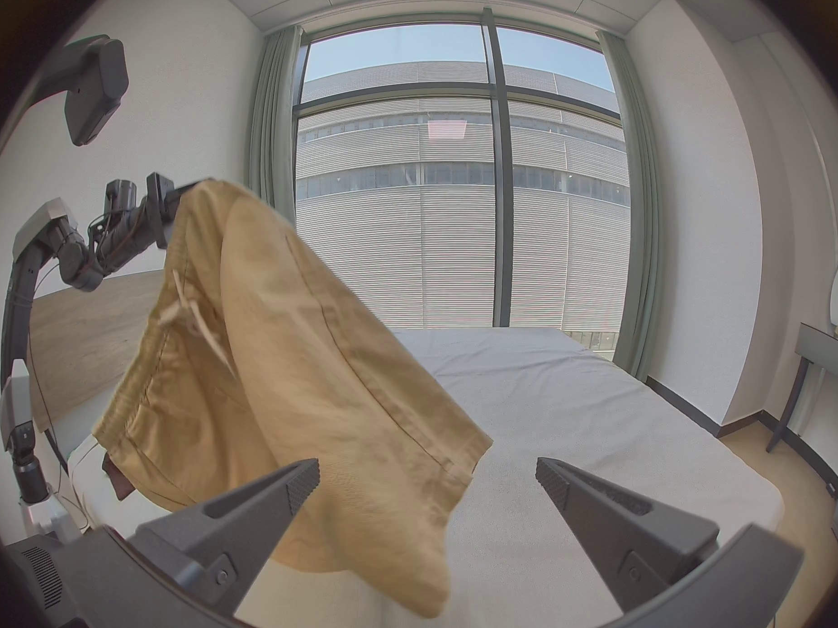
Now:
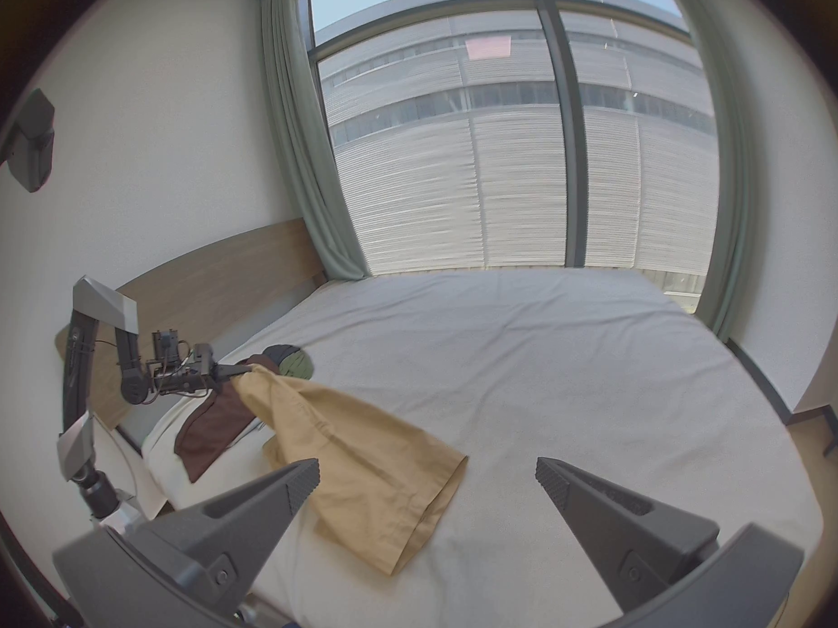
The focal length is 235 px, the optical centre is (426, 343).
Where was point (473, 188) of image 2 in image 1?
[415, 256]
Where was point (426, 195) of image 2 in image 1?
[374, 259]
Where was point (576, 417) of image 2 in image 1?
[496, 439]
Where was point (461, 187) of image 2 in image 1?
[406, 254]
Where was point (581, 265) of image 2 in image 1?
[506, 326]
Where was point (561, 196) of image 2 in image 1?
[491, 267]
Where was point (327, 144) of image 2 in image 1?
[291, 195]
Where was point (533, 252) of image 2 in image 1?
[465, 315]
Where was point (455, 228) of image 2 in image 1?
[396, 290]
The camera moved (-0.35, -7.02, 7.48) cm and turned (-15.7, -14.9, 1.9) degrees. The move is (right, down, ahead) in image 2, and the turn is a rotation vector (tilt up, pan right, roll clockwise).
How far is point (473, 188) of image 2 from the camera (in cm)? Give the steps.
In image 1: (415, 256)
Lens distortion: too large to triangulate
Depth ≈ 115.7 cm
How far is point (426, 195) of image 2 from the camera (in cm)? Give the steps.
In image 1: (374, 259)
Lens distortion: too large to triangulate
Depth ≈ 122.5 cm
